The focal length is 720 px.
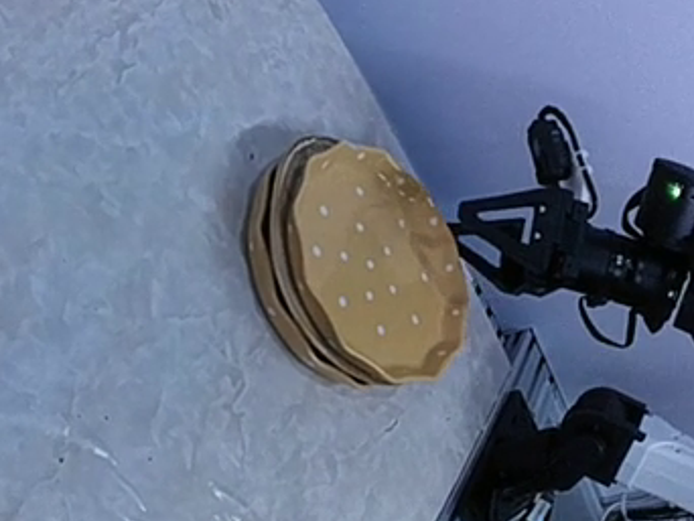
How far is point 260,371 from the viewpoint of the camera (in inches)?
18.81

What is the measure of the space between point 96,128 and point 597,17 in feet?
1.682

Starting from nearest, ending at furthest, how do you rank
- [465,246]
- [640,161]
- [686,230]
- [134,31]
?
1. [134,31]
2. [686,230]
3. [465,246]
4. [640,161]

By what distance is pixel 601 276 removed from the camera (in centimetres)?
55.7

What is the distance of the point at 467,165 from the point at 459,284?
0.784ft

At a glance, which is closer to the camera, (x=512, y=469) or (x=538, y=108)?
(x=512, y=469)

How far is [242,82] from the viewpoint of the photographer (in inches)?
22.22

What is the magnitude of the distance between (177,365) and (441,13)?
0.510 metres

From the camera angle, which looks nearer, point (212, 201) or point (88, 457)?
point (88, 457)

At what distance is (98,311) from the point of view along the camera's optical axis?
15.29 inches

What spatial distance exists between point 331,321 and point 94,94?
21.7 cm

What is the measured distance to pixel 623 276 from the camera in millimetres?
554

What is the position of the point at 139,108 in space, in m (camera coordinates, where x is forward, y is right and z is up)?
(0.465, -0.139, 0.104)

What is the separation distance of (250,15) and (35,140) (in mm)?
282

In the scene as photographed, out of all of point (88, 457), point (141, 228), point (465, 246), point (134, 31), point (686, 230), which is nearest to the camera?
point (88, 457)

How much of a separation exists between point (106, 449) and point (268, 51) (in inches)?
15.06

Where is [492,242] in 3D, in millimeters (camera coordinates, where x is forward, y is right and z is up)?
(580, 119, 15)

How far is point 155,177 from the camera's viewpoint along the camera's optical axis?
45.8cm

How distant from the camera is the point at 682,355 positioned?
2.592ft

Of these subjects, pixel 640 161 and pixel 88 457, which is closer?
pixel 88 457

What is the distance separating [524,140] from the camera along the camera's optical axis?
76.9 centimetres

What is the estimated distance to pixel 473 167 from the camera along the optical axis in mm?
806

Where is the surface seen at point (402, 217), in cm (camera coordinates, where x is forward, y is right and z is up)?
(60.2, 4.7, 3.6)
